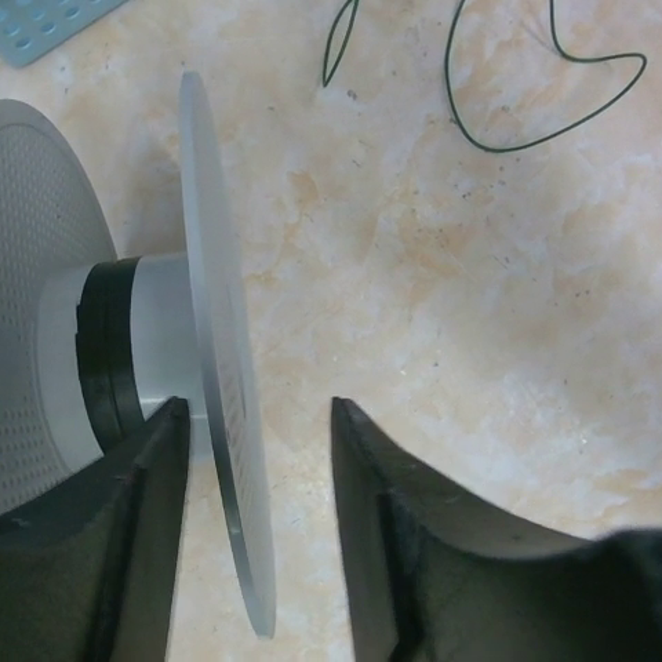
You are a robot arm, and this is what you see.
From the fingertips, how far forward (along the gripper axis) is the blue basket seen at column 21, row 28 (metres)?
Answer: 0.215 m.
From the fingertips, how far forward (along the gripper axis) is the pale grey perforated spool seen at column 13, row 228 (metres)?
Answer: 0.056 m.
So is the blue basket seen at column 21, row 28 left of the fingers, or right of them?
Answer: Left.
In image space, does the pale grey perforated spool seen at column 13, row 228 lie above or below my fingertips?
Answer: Above.
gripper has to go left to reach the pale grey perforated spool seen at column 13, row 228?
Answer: Yes.
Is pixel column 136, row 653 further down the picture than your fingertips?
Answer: Yes.
